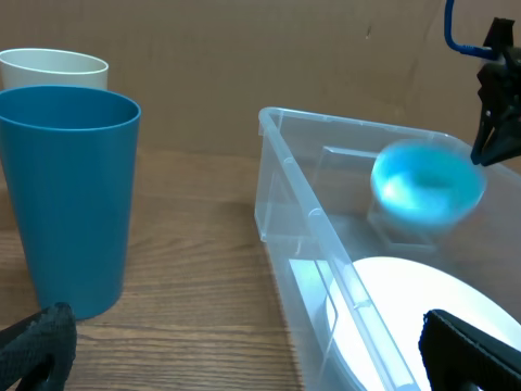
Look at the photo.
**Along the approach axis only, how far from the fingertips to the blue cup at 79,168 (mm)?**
125

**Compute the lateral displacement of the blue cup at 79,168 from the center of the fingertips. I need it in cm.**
left by 10.2

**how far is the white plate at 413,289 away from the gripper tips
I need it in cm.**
30.3

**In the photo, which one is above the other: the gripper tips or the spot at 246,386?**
the gripper tips

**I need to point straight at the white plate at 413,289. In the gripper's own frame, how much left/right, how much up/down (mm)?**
right by 159, down by 162

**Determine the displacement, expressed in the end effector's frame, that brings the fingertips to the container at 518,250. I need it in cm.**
right by 29.2, down by 14.9, forward by 24.8

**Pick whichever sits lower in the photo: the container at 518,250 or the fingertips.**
the fingertips

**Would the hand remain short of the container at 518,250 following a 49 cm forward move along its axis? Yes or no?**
no

